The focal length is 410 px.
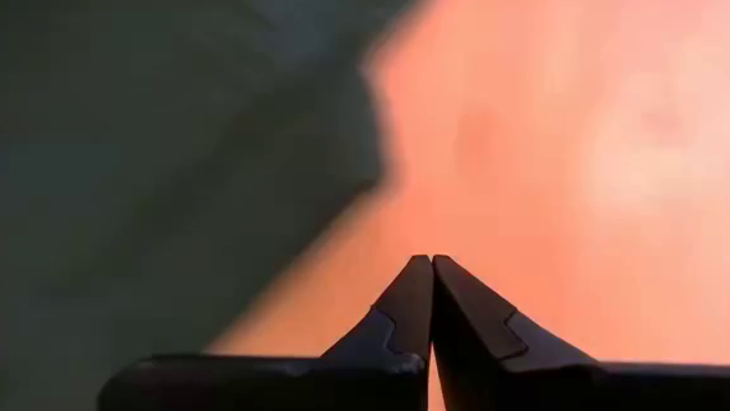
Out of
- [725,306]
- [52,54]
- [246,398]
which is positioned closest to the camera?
[246,398]

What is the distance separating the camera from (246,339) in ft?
0.450

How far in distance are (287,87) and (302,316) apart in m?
0.078

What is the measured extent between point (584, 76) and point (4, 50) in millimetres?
196

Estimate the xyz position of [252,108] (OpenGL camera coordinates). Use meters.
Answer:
(-0.037, 0.032, -0.138)

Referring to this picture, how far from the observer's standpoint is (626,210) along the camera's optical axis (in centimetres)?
15.8

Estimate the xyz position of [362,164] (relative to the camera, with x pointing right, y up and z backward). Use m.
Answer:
(-0.001, 0.014, -0.144)

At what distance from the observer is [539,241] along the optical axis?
0.152m

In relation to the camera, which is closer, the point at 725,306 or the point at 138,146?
the point at 138,146

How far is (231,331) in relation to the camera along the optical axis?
0.448ft

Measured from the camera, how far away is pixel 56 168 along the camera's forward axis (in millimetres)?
128

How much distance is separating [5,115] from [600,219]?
20.3 centimetres

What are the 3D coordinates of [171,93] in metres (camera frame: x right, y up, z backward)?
(-0.062, 0.036, -0.134)

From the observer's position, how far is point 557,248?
15.3 centimetres

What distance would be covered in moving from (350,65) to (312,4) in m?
0.024

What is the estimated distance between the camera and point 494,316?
2.76 inches

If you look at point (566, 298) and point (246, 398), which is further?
point (566, 298)

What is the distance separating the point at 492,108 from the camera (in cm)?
15.1

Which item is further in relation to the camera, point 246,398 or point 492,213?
point 492,213

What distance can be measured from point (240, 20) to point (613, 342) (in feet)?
0.593

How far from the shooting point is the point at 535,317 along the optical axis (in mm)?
153

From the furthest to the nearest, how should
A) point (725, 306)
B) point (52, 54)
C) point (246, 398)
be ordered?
point (725, 306) > point (52, 54) > point (246, 398)
